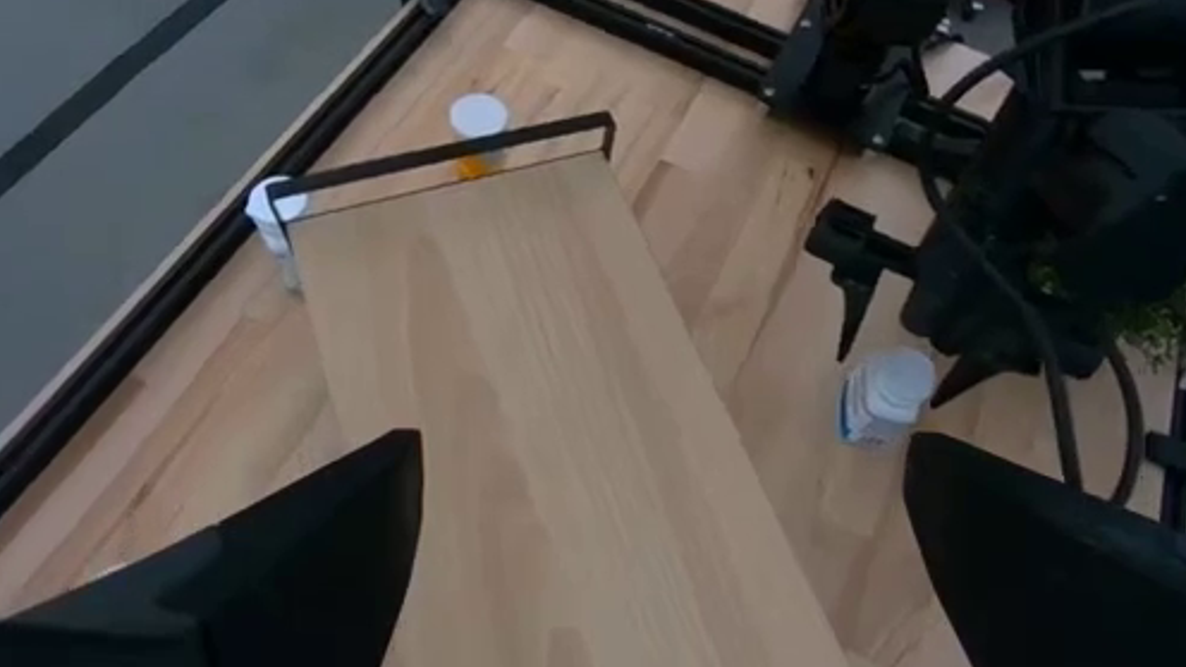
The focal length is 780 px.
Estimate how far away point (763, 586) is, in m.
0.38
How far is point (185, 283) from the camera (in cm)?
56.7
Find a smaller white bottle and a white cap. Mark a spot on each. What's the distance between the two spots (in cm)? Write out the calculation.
Smaller white bottle: at (888, 388), depth ~ 52.4 cm
White cap: at (479, 115), depth ~ 59.9 cm
Offset in the image plane ~ 35.6 cm
Depth offset = 59.9 - 52.4 = 7.5 cm
Total distance = sqrt(offset in the image plane**2 + depth offset**2) = sqrt(35.6**2 + 7.5**2) = 36.4 cm
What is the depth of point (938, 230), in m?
0.45
